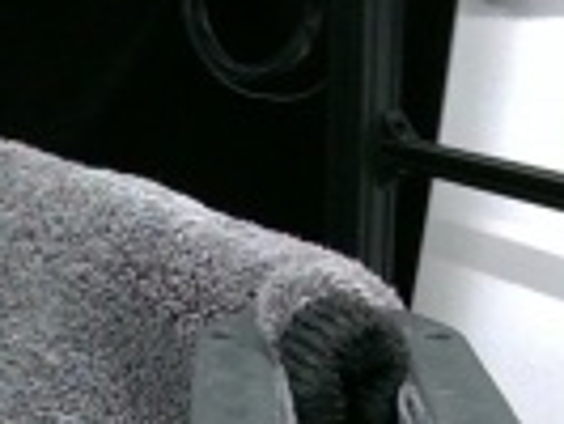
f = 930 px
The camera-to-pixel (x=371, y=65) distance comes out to 1.36 m.
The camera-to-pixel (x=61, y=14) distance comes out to 1.23 m.
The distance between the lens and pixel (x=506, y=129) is 1.57 m.
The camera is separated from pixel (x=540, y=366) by 1.61 m.
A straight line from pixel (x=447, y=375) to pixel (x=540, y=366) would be 1.60 m long.
